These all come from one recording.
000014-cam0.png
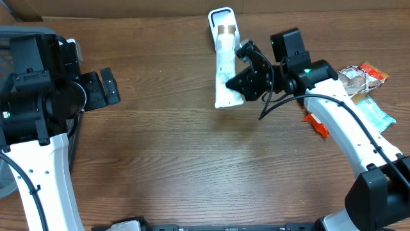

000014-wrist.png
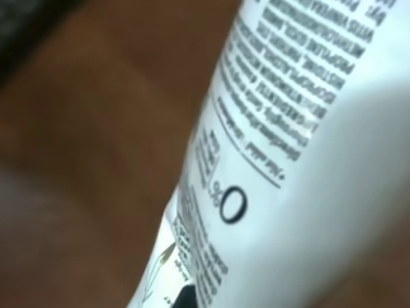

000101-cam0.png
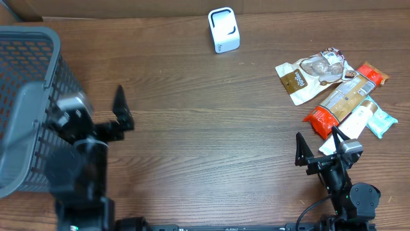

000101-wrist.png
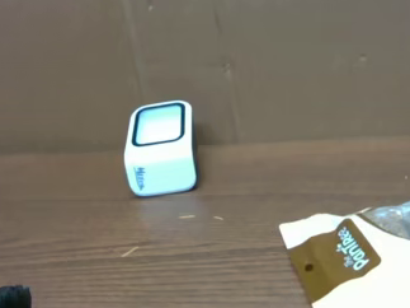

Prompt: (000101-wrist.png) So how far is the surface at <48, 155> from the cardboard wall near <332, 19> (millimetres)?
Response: 540 millimeters

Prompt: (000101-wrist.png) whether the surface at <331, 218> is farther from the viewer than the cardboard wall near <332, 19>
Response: No

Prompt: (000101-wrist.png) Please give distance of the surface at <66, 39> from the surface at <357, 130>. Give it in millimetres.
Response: 488 millimeters

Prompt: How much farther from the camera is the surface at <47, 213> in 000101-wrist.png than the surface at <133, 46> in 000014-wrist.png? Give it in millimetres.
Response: 92 millimeters

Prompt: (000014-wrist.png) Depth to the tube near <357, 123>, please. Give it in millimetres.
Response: 56 millimeters

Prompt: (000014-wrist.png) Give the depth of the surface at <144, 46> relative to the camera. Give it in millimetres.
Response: 467 millimeters

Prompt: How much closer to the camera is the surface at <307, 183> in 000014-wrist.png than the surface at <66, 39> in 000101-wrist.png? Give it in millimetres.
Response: 633 millimeters

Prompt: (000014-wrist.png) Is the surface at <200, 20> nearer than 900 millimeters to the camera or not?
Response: Yes

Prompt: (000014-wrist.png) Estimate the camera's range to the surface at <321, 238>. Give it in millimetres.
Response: 62 millimeters

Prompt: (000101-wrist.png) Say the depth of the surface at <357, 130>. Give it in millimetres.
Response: 603 millimeters

